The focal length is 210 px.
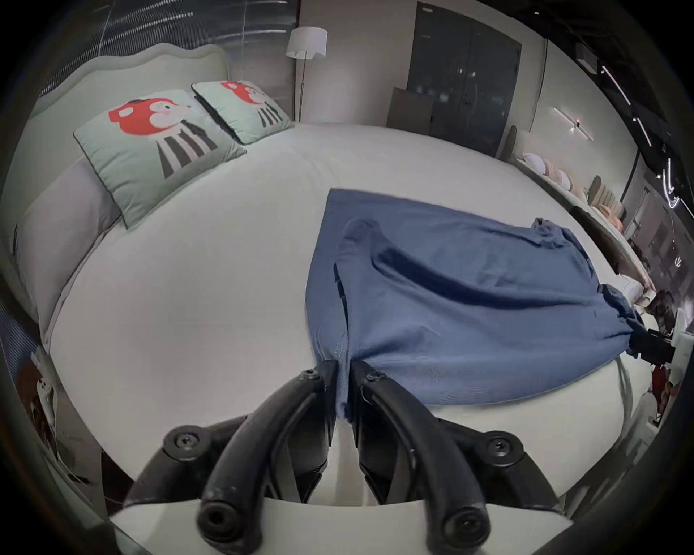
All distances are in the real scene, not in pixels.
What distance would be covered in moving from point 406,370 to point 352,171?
40.2 centimetres

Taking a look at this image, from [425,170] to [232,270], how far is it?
0.499 metres

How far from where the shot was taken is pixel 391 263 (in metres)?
0.211

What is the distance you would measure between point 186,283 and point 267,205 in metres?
0.168

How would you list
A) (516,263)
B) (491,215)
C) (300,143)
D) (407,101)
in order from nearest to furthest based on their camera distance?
(516,263)
(491,215)
(300,143)
(407,101)

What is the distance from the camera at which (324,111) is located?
6.519 feet

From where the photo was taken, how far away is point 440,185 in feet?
1.320

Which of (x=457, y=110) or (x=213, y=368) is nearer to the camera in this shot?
(x=213, y=368)

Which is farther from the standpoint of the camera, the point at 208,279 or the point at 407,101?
the point at 407,101

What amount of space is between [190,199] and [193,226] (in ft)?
0.383

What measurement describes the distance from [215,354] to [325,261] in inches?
5.47

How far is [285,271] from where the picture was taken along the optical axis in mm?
207

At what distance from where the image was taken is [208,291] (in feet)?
0.597

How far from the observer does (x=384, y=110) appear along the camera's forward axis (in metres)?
1.921

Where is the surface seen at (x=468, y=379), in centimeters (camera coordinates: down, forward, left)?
(8.2, 13.4, -9.8)

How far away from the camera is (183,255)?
0.696 ft

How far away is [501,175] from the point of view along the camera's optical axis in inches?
25.51

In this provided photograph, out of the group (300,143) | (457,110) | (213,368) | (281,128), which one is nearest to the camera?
(213,368)

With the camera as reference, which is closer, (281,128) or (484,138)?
(281,128)

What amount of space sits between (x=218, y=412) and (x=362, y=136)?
36.97 inches

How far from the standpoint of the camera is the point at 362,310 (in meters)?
0.170

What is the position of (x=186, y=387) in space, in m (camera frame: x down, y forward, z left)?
(0.092, 0.119, 0.134)

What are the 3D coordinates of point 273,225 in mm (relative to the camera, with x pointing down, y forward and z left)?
(-69, 258, 100)
